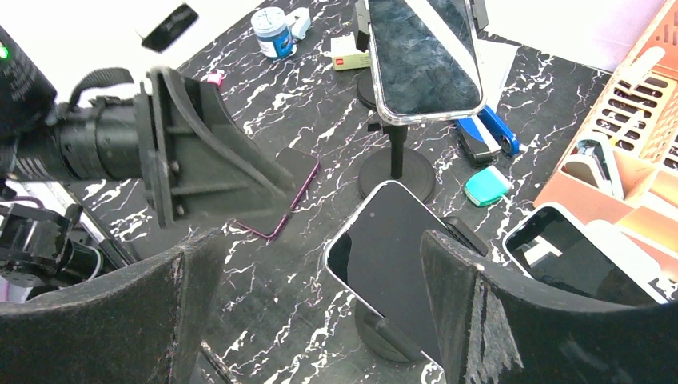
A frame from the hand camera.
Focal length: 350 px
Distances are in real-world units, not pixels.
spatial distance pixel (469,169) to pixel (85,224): 60.8 centimeters
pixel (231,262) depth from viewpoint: 49.0 centimeters
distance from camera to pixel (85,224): 55.1 centimeters
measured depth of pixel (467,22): 24.0 centimeters
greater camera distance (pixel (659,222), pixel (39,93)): Pixel (659,222)
